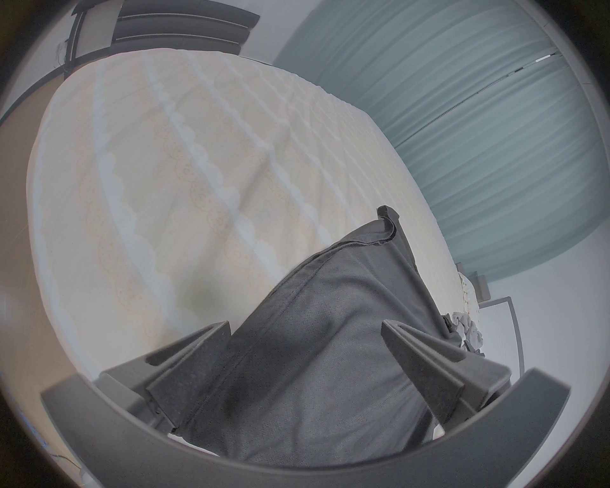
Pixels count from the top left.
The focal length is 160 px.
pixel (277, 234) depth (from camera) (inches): 5.7
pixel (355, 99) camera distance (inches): 43.2
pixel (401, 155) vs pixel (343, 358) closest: pixel (343, 358)
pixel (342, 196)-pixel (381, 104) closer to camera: pixel (342, 196)
